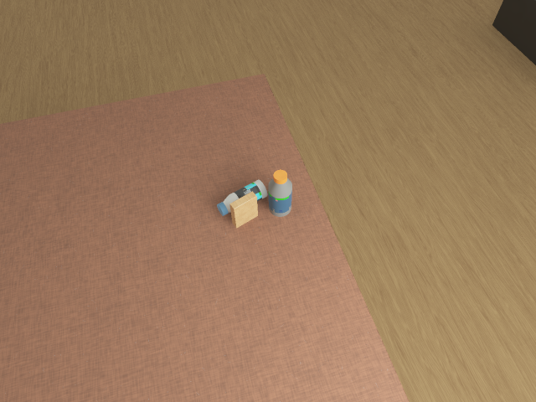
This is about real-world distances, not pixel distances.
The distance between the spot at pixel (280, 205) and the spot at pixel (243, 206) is 0.09 meters.
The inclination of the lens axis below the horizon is 54 deg.
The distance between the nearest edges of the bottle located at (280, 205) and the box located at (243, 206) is 0.03 meters.
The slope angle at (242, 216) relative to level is 90 deg.
